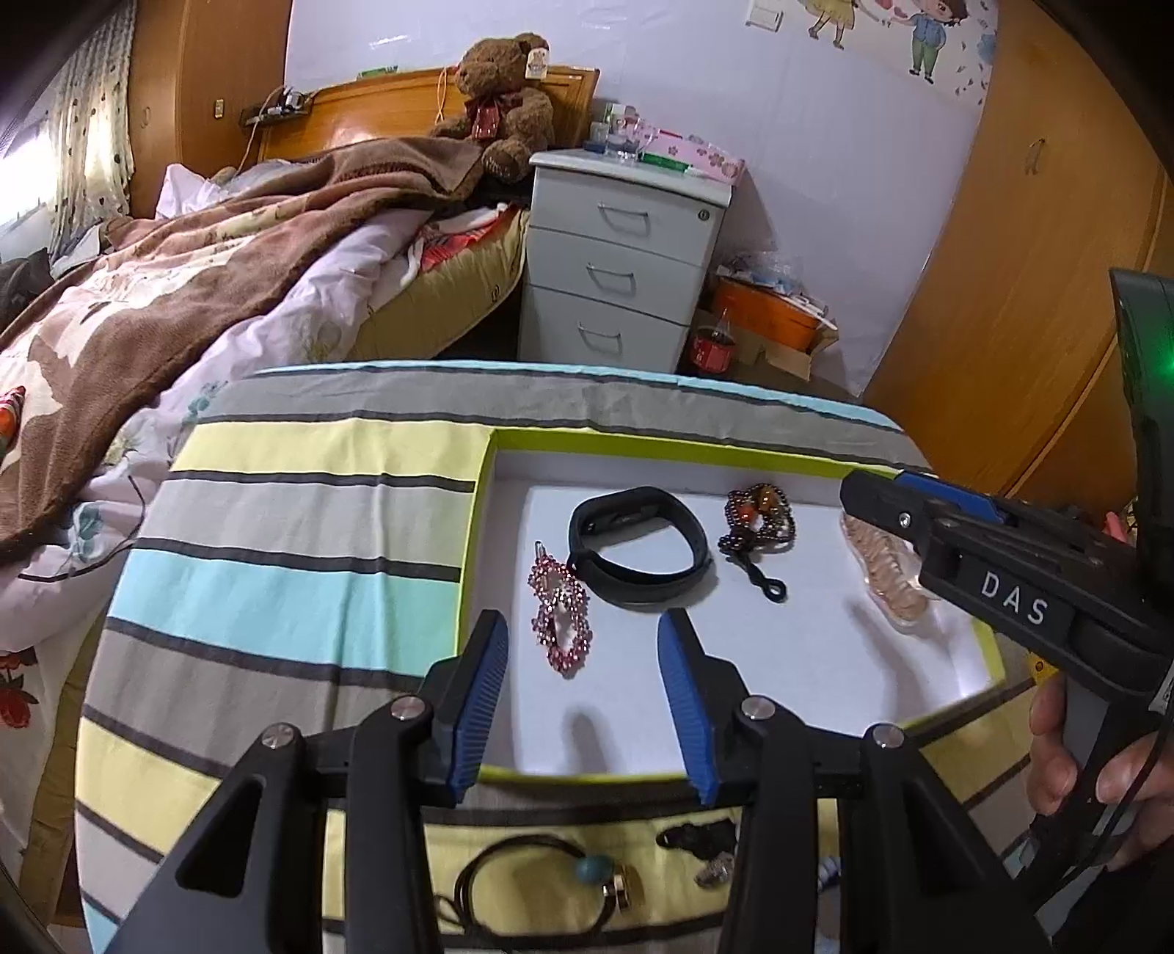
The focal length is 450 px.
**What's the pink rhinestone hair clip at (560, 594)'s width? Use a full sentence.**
The pink rhinestone hair clip at (560, 594) is approximately 2.0 centimetres in width.

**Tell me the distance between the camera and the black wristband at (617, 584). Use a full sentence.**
The black wristband at (617, 584) is at a depth of 18.1 centimetres.

